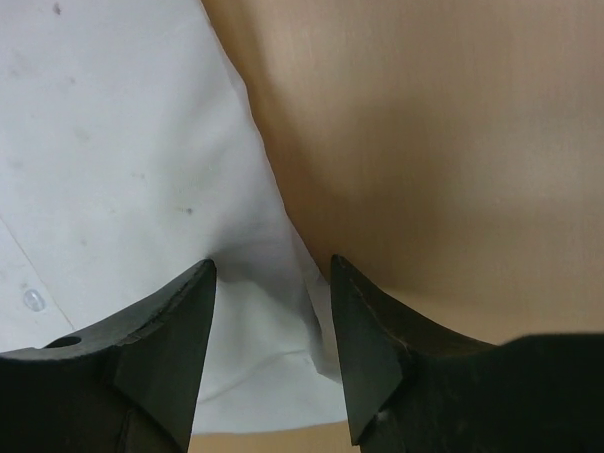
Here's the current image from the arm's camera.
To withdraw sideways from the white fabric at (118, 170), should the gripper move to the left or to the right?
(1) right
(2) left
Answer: (1) right
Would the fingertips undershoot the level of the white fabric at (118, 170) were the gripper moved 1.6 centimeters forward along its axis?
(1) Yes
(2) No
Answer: (1) Yes
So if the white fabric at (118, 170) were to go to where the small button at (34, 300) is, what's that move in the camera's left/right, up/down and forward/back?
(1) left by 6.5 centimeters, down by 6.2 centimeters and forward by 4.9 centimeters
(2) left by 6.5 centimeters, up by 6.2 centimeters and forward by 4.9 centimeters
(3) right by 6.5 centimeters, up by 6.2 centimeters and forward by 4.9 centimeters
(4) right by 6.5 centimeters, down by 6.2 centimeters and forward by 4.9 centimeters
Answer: (1) left by 6.5 centimeters, down by 6.2 centimeters and forward by 4.9 centimeters
